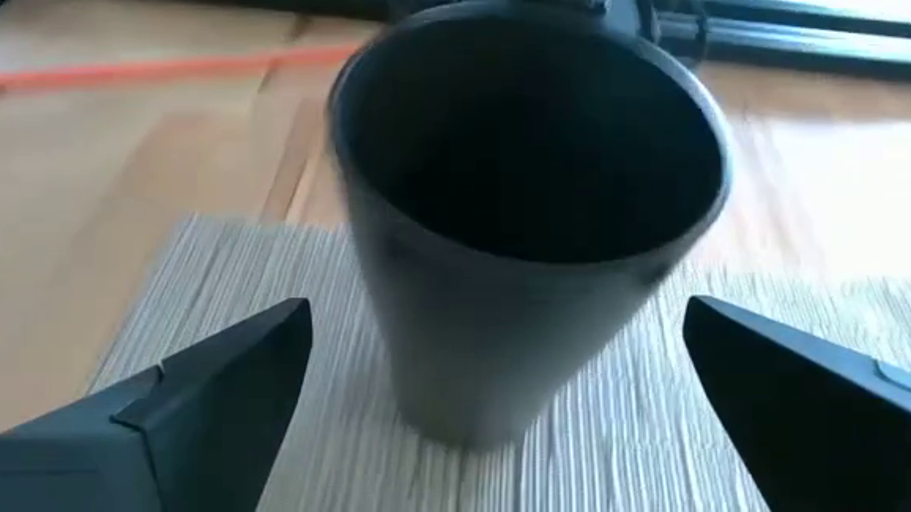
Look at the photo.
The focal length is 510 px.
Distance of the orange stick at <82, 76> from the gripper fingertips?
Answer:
Roughly 31.7 centimetres
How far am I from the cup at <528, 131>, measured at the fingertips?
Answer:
Roughly 5.9 centimetres
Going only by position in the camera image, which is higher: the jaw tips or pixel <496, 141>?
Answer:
Pixel <496, 141>
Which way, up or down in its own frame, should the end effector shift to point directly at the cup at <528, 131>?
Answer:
Up
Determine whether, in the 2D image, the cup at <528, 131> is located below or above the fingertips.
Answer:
Above
